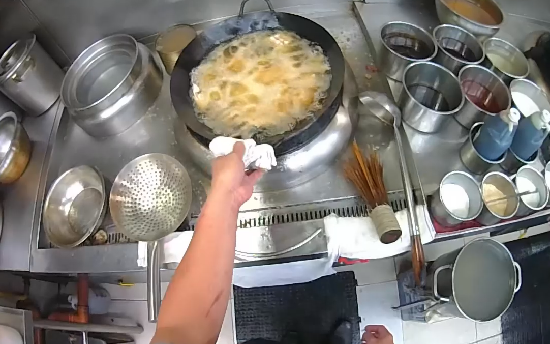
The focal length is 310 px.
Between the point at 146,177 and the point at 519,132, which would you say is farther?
the point at 146,177

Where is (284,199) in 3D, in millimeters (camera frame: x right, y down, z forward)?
(25, 75, 858)

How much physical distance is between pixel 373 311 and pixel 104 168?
4.297ft

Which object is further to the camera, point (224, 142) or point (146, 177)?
point (146, 177)

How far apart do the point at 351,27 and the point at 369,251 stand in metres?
0.827

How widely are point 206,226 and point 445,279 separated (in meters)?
0.752

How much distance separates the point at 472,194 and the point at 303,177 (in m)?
0.474

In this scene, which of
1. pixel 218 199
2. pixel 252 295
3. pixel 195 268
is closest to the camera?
pixel 195 268

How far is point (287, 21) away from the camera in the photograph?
33.25 inches

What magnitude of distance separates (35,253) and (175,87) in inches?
28.42

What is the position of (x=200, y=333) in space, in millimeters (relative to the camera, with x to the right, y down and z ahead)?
(-100, 214, 369)

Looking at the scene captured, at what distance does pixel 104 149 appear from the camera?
995 millimetres

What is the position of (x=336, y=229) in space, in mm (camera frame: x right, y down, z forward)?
(139, 129, 691)

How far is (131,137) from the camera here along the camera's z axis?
3.275 ft

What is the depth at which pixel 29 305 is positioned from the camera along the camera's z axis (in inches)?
49.02

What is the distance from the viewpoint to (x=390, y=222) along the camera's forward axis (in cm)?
64.1

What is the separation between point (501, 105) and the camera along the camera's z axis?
30.25 inches

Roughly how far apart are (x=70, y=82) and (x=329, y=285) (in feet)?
4.551

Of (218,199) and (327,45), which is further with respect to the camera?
(327,45)

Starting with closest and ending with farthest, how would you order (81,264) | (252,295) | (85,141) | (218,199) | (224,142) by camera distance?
(218,199), (224,142), (81,264), (85,141), (252,295)

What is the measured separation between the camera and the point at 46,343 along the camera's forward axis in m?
1.106

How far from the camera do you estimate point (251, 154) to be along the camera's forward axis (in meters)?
0.588

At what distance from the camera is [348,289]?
1.373 m
